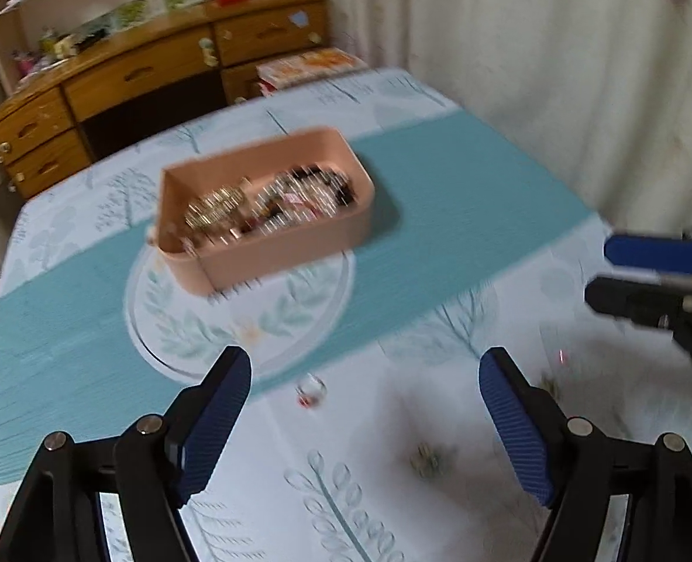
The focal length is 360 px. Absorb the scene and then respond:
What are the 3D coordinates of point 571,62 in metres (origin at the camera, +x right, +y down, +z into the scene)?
(0.291, -0.279, 0.333)

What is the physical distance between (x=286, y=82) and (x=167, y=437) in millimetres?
855

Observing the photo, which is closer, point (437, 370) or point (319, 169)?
point (437, 370)

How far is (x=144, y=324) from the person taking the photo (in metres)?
0.263

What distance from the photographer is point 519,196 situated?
12.69 inches

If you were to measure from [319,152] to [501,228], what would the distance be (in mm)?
193

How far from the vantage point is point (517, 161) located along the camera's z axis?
357 millimetres

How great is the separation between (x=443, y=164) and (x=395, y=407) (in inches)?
10.15

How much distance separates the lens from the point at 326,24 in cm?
89.8

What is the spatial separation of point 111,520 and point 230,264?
21.6 centimetres

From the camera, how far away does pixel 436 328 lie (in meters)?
0.247

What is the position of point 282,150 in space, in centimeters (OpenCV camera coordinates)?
(-6.4, -12.8, 33.4)

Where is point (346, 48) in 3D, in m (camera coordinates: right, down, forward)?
(-0.004, -0.708, 0.937)

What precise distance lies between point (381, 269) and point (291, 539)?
0.205m

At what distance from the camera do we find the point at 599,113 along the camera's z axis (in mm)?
318

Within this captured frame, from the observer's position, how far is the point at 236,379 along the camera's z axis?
10.5 centimetres

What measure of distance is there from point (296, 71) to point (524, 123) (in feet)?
1.930

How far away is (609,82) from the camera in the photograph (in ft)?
0.935

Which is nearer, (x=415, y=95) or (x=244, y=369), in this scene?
(x=244, y=369)

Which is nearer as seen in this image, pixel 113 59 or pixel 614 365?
pixel 614 365

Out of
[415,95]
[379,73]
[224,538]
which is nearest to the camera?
[224,538]

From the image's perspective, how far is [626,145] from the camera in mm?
295

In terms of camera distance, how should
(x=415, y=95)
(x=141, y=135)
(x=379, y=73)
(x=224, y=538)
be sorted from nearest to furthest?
(x=224, y=538)
(x=415, y=95)
(x=379, y=73)
(x=141, y=135)
